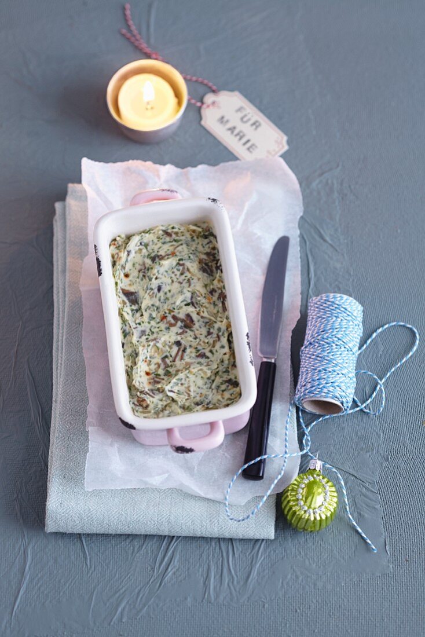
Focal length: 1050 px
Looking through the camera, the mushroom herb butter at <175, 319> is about 30 inches away.
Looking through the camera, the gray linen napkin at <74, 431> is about 31 inches away.
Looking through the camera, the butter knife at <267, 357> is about 32 inches away.
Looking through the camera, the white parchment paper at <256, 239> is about 33 inches away.
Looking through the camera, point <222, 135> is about 35 inches away.
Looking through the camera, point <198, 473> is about 31 inches away.
